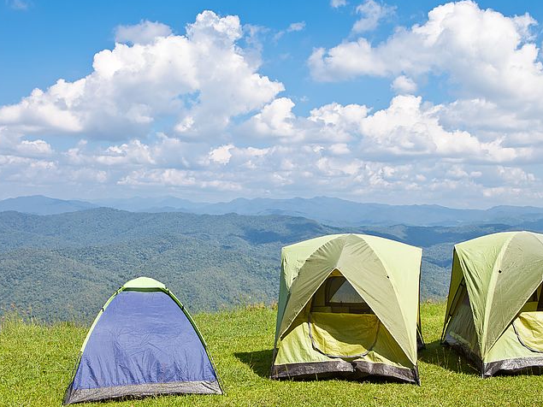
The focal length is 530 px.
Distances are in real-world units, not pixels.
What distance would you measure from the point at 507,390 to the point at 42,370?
9.00m

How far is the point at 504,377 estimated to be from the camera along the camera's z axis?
9.73 m

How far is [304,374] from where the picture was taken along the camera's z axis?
9.93 meters

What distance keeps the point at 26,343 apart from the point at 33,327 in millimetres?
2283

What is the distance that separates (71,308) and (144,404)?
10.8 m

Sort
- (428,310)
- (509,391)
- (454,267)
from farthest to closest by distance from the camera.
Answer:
(428,310)
(454,267)
(509,391)

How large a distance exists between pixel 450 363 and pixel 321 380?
2.99 m

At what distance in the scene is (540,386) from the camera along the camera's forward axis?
30.0 ft

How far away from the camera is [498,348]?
1005 cm

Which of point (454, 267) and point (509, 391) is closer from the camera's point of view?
point (509, 391)

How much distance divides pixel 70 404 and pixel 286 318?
402cm

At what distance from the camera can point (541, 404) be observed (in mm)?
8344

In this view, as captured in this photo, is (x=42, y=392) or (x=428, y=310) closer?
(x=42, y=392)

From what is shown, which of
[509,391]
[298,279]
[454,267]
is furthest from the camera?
[454,267]

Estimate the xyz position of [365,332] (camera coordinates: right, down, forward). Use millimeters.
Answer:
(1828, 2502, 10260)

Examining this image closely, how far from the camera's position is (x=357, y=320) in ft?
34.0

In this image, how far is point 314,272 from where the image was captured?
10.5 m

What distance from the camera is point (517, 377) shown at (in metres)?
9.68

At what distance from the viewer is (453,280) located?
13.0 m

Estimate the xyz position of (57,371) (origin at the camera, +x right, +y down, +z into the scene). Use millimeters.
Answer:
(-4333, 3425, 11079)

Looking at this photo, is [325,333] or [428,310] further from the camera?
[428,310]

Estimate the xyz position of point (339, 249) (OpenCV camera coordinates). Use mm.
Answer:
(1393, 935, 10767)

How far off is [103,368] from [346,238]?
17.0 ft
